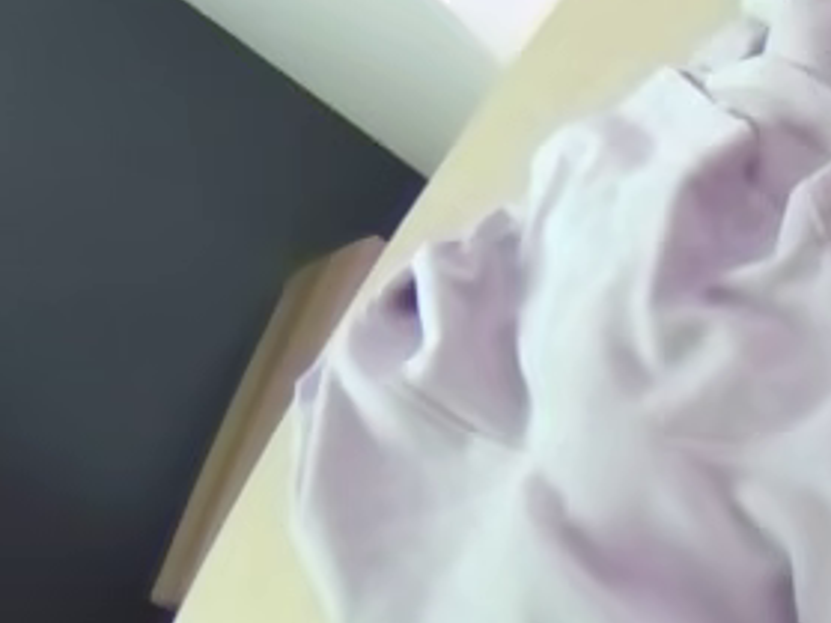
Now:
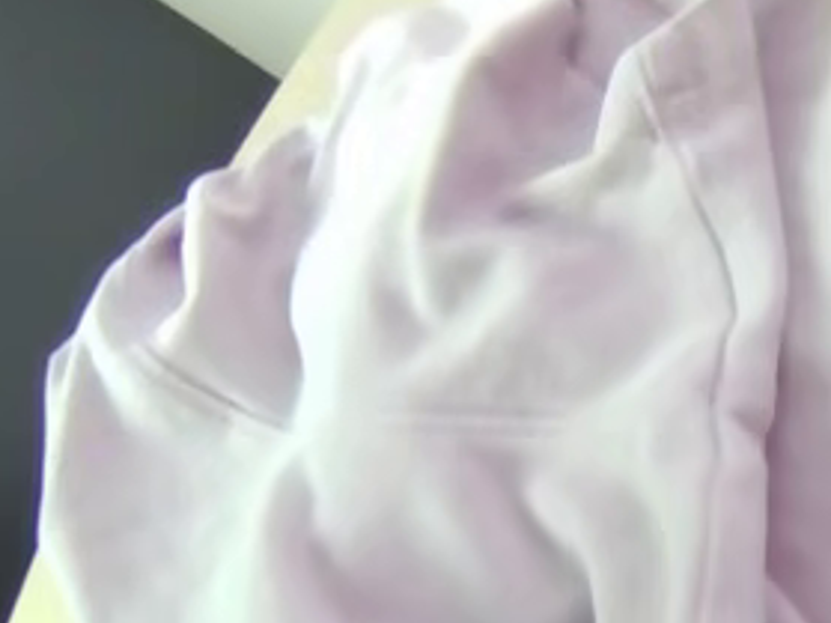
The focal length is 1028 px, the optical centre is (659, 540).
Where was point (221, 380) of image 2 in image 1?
[462, 407]
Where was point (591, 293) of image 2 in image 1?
[779, 356]
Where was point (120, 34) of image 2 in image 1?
[215, 73]
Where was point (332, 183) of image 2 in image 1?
[543, 258]
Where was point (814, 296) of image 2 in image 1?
out of view
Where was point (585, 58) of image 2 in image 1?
[762, 179]
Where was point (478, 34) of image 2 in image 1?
[673, 152]
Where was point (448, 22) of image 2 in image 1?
[635, 134]
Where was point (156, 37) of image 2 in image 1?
[248, 78]
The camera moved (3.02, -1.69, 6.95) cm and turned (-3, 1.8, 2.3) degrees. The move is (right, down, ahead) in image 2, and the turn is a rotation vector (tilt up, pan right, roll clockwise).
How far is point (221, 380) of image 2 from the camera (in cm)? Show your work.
In image 1: (462, 407)
Lens distortion: too large to triangulate
Estimated depth ≈ 20.7 cm
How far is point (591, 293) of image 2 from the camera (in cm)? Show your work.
In image 1: (779, 356)
Lens distortion: small
Corrected for the turn = (779, 356) rotated by (3, -1.8, -2.3) degrees = (739, 296)
Disparity in x = 739 − 591 = 148 px
Pixels from centre = 739 − 659 = 80 px
Depth = (focal length × move right − pixels from centre × move ahead) ÷ disparity = (1028 × 3.02 − 80 × 6.95) ÷ 148 = (3104.56 − 556) ÷ 148 = 2548.56 ÷ 148 = 17.2 cm
